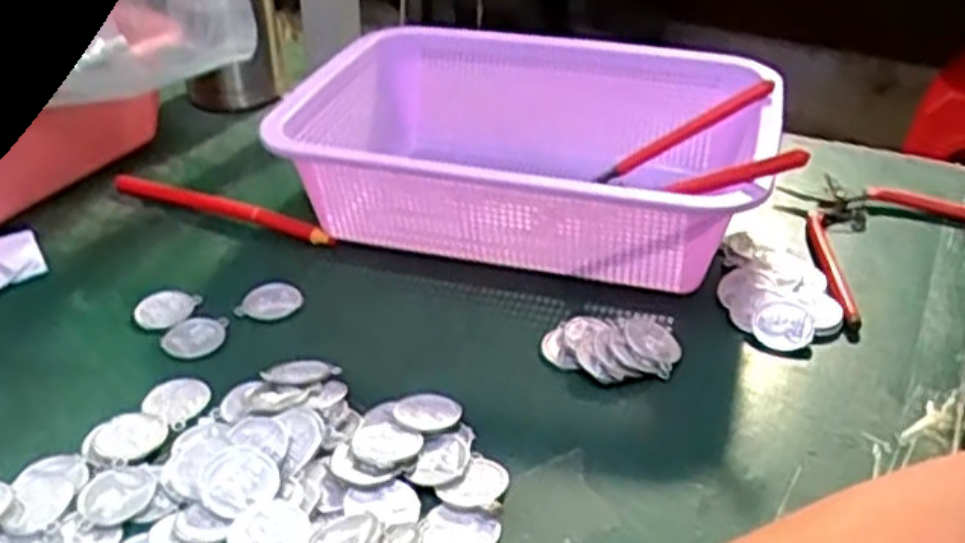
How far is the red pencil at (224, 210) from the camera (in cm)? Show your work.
Edges: (115, 178), (332, 238)
Real size across the view ~ 13.6 cm
Size in the image = sqrt((332 - 115)**2 + (238 - 178)**2) = 225 px
Focal length ~ 930 px
Depth = focal length * real size / size in the image = 930 * 13.6 / 225 = 56.2 cm
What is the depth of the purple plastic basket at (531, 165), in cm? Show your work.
Edges: (263, 119), (772, 192)
Real size across the view ~ 30.1 cm
Size in the image = sqrt((772 - 263)**2 + (192 - 119)**2) = 514 px
Depth = focal length * real size / size in the image = 930 * 30.1 / 514 = 54.5 cm
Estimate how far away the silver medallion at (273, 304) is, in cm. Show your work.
Edges: (234, 314), (302, 292)
Real size across the view ~ 3.7 cm
Size in the image = sqrt((302 - 234)**2 + (314 - 292)**2) = 71 px
Depth = focal length * real size / size in the image = 930 * 3.7 / 71 = 48.5 cm
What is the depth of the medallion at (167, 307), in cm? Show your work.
Edges: (138, 326), (200, 295)
Real size across the view ~ 3.6 cm
Size in the image = sqrt((200 - 138)**2 + (326 - 295)**2) = 69 px
Depth = focal length * real size / size in the image = 930 * 3.6 / 69 = 48.5 cm
